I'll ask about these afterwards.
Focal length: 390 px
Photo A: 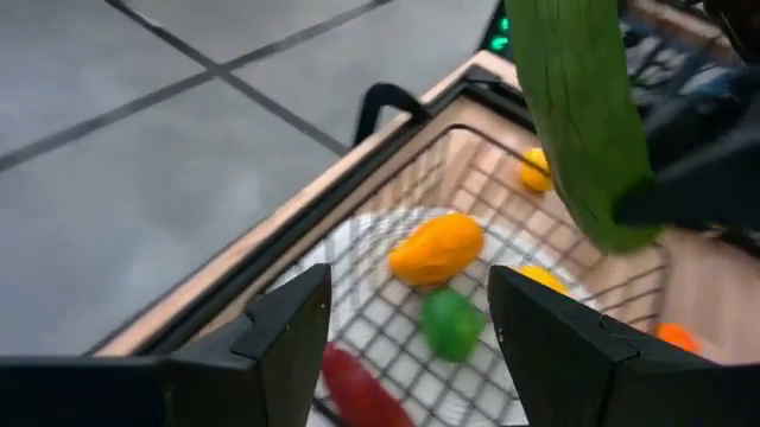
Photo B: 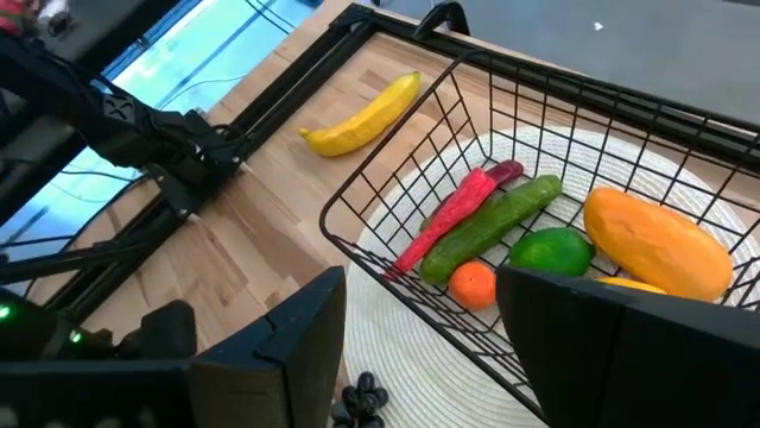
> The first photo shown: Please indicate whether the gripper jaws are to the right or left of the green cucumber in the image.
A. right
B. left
B
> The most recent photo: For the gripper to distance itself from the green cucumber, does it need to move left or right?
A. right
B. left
B
